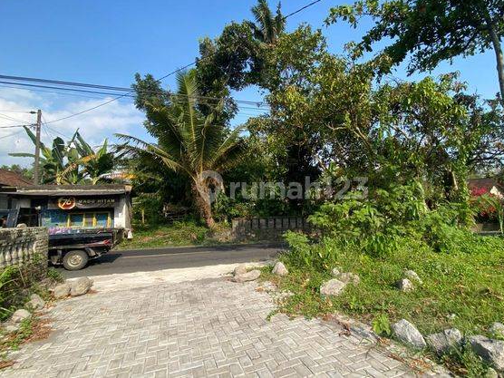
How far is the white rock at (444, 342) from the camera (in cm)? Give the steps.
Edges: (427, 343), (463, 337)
Actual size: about 36.7 cm
Apparent size = sqrt((463 - 427)^2 + (343 - 337)^2) = 36 px
Focal length: about 320 px
Depth = focal length * actual size / apparent size = 320 * 36.7 / 36 = 326.2 cm
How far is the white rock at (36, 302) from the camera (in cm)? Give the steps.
Edges: (30, 295), (43, 308)
Actual size: about 30.1 cm
Apparent size = sqrt((43 - 30)^2 + (308 - 295)^2) = 18 px
Depth = focal length * actual size / apparent size = 320 * 30.1 / 18 = 535.1 cm
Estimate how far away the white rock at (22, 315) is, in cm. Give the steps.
Edges: (10, 320), (29, 311)
Actual size: about 31.0 cm
Apparent size = sqrt((29 - 10)^2 + (320 - 311)^2) = 21 px
Depth = focal length * actual size / apparent size = 320 * 31.0 / 21 = 472.4 cm
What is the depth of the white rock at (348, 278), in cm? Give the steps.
Edges: (339, 277), (360, 279)
Actual size: about 36.8 cm
Apparent size = sqrt((360 - 339)^2 + (279 - 277)^2) = 21 px
Depth = focal length * actual size / apparent size = 320 * 36.8 / 21 = 560.8 cm
